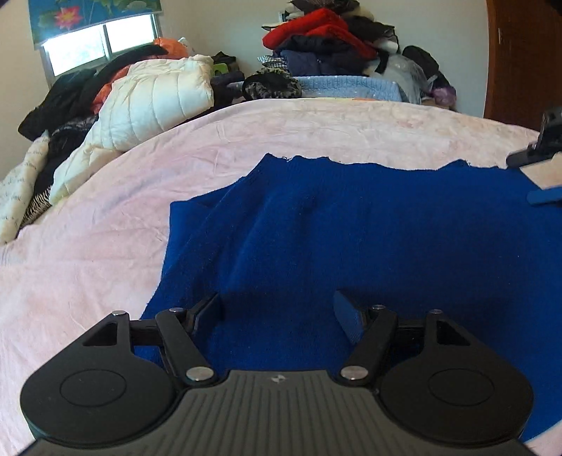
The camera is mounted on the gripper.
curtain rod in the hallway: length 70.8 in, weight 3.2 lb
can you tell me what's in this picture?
a black gripper is over a dark blue piece of fabric spread on a pale pink bed, with piles of clothes along the back and left side and a printed blind over a window.
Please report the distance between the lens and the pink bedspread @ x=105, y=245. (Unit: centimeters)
I'd say 22.9cm.
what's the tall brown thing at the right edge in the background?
it looks like a wooden door.
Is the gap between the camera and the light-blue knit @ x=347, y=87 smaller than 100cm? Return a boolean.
true
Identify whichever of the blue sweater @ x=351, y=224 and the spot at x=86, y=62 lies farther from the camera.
The spot at x=86, y=62 is further.
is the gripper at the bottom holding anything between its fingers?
no, its two black fingers are open with nothing gripped between them, just blue fabric beneath.
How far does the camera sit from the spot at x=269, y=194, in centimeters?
Maybe 24.2cm.
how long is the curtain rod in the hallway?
the hallway curtain rod is 70.8 in long.
